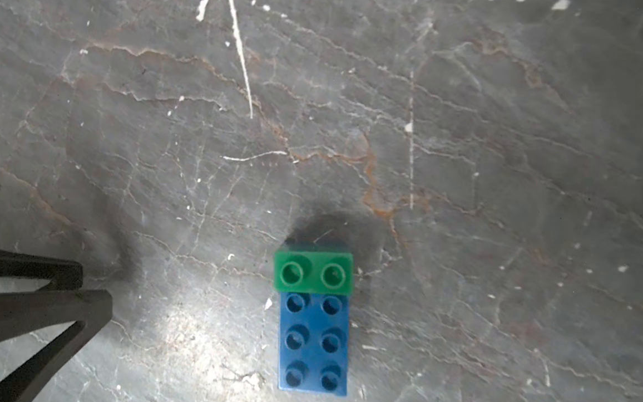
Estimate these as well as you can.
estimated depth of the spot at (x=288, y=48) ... 7.2 inches
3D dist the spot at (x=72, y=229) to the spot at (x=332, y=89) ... 6.1 inches
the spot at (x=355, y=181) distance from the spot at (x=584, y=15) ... 4.5 inches
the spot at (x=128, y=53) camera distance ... 7.2 inches
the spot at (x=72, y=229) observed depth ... 7.3 inches
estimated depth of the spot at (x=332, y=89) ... 7.2 inches
